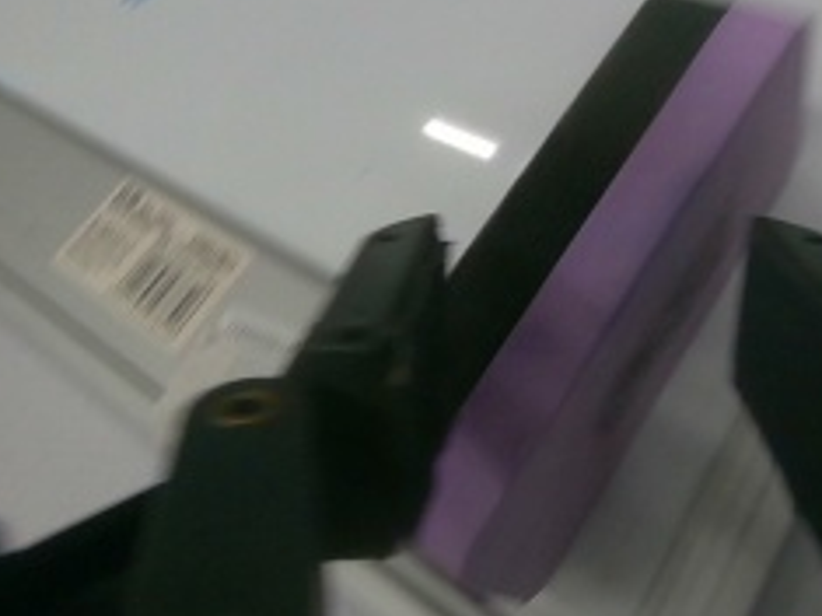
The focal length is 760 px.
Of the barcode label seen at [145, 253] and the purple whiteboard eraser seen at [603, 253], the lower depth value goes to the purple whiteboard eraser.
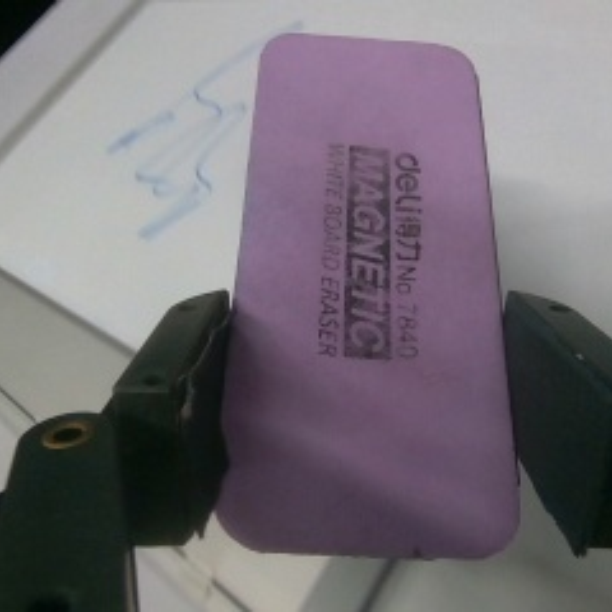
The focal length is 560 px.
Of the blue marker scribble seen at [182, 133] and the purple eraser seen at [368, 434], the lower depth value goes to the purple eraser.
